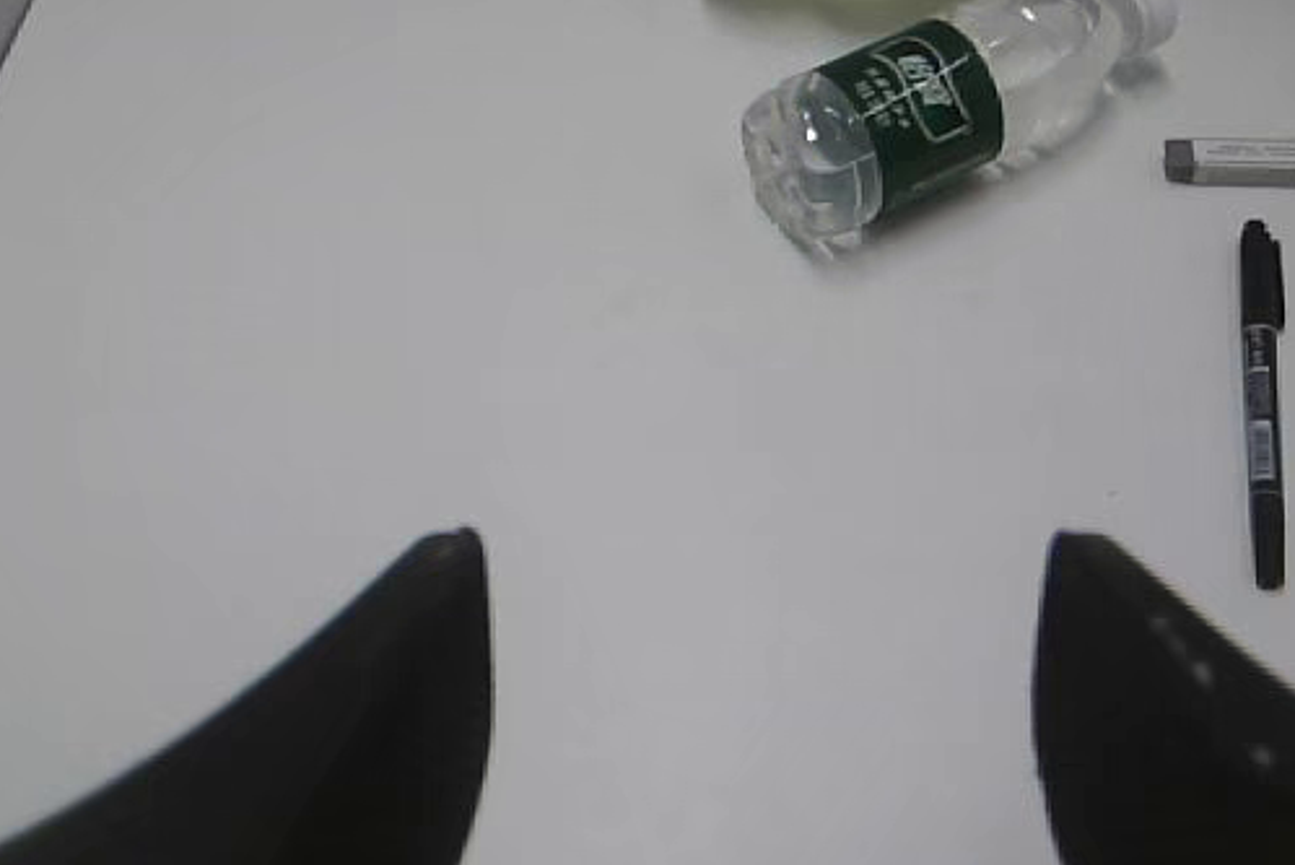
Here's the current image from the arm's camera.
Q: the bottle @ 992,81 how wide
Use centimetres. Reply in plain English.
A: Measured across, the bottle @ 992,81 comes to 5.6 cm.
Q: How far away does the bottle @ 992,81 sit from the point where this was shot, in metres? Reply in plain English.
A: The bottle @ 992,81 appears at a camera distance of 0.448 m.
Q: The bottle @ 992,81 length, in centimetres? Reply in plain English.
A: The estimated length of the bottle @ 992,81 is 18.2 cm.
